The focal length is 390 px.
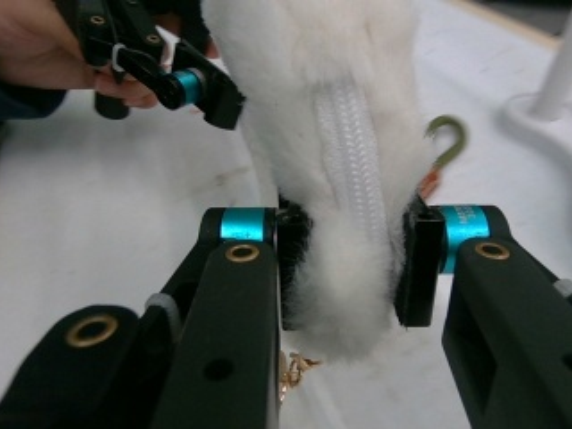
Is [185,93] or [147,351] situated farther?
[185,93]

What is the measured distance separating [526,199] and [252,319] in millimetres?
234

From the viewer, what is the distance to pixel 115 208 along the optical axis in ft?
0.84

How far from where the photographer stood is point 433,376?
16.3cm

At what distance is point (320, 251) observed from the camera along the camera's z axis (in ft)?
0.30

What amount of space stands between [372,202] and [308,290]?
0.03 meters

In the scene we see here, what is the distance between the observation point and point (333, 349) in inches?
3.88

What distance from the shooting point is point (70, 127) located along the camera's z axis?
0.33 meters

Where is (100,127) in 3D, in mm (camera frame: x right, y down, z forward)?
(-149, -70, 326)

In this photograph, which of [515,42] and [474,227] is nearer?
[474,227]

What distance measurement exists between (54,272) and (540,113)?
336mm

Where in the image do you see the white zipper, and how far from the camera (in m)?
(347, 151), 0.090 m

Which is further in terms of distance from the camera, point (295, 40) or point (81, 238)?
point (81, 238)

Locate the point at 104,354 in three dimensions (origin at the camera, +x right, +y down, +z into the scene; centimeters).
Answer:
(-2.5, 2.0, 5.6)

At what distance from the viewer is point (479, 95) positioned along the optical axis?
0.32 metres

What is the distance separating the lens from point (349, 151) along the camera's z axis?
0.09 metres

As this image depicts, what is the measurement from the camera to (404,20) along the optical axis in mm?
94

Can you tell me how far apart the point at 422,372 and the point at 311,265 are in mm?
106
